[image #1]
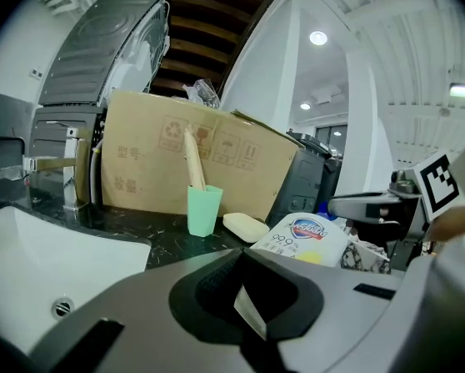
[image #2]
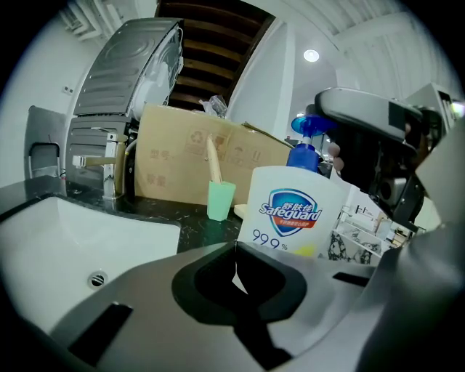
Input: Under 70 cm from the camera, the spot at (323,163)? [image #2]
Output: No.
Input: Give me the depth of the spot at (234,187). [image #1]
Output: 33 cm.
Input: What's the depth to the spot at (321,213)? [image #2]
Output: 8 cm.
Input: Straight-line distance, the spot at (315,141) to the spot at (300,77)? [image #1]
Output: 417 cm.
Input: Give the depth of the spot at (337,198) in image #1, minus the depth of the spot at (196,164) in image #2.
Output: -14 cm.
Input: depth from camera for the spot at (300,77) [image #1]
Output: 294 cm.
